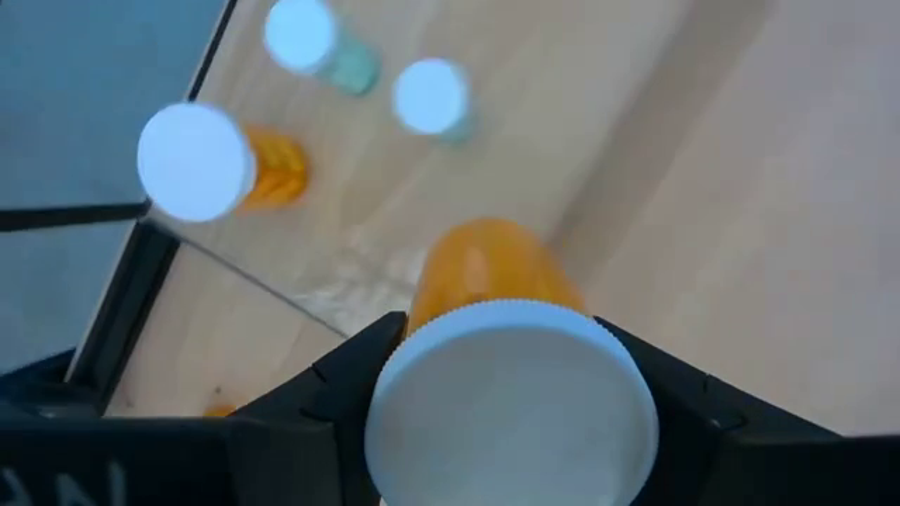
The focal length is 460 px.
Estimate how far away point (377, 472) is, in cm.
6.8
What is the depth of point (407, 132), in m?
0.227
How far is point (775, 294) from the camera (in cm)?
26.0
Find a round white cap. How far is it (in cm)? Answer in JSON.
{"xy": [513, 422], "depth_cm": 6.6}
